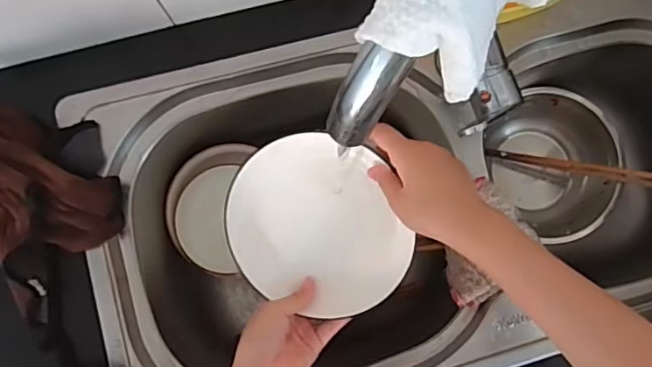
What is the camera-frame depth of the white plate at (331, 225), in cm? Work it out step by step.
Edges: (225, 232), (415, 233)
Actual size across the line of sight ≈ 17.5 cm
Size in the image = √((415 − 225)² + (233 − 232)²) = 190 px
Focal length ≈ 540 px
Depth = focal length × actual size ÷ size in the image = 540 × 17.5 ÷ 190 = 49.7 cm
